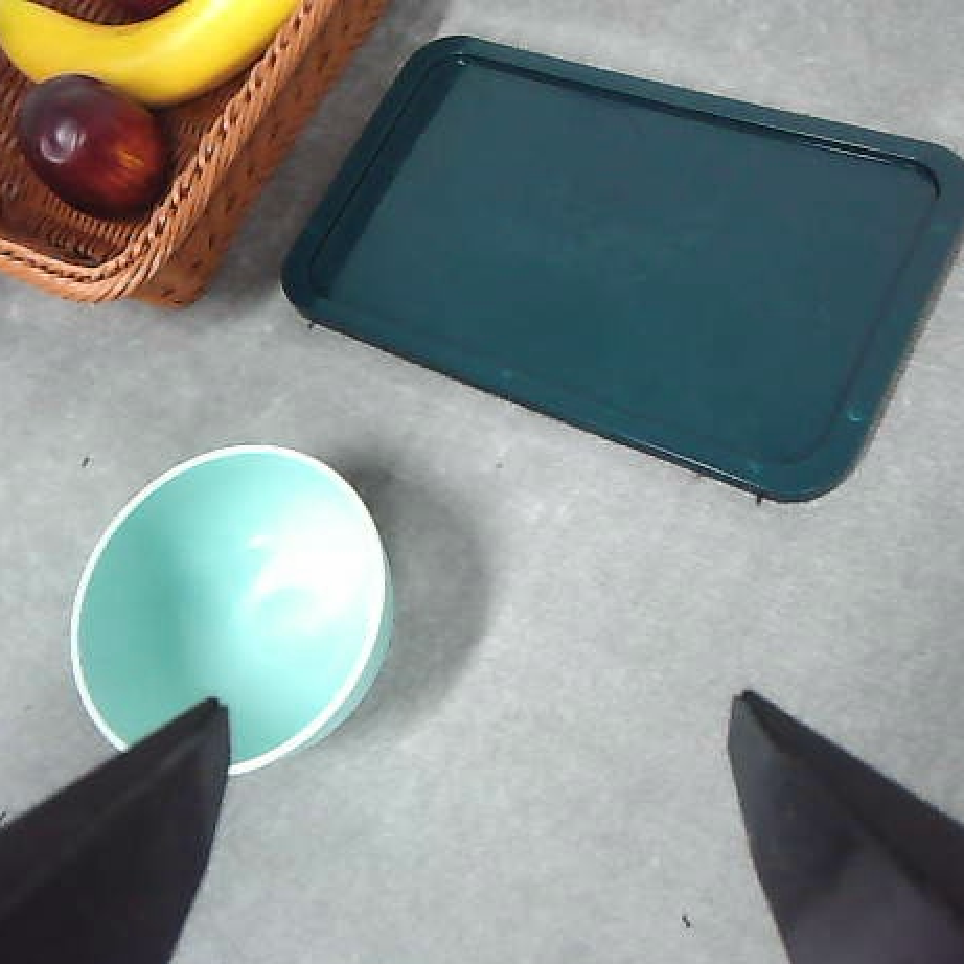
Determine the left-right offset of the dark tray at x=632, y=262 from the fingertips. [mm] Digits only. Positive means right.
+65
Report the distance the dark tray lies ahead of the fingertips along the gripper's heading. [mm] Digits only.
307
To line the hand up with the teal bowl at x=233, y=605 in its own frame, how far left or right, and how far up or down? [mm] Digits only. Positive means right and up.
-101, -109
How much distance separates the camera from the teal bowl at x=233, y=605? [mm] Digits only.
388
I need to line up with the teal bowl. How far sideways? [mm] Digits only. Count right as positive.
-101
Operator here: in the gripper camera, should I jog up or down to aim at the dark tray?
up
